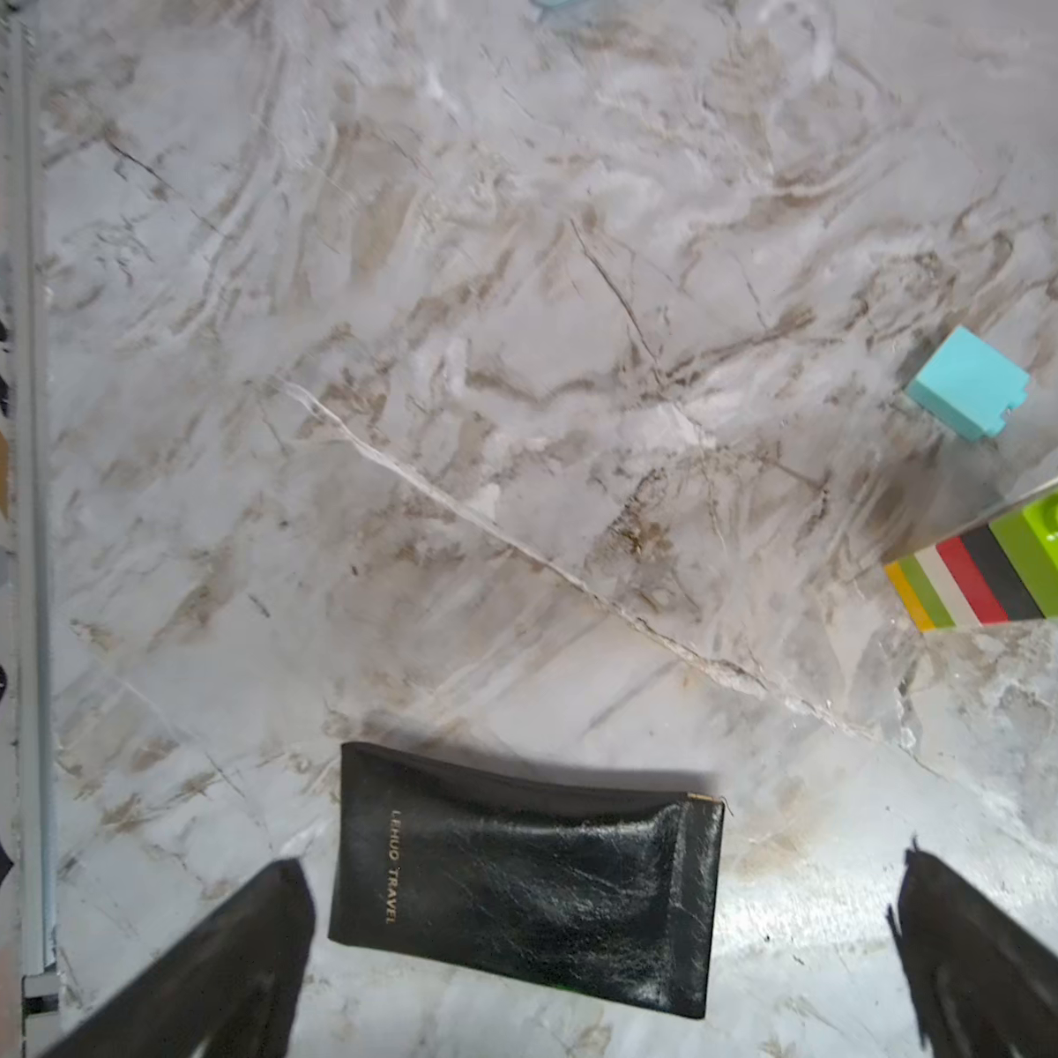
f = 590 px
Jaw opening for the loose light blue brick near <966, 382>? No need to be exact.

4 cm

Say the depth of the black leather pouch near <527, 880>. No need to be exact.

26 cm

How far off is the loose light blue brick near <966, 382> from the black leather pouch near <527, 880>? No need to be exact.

29 cm

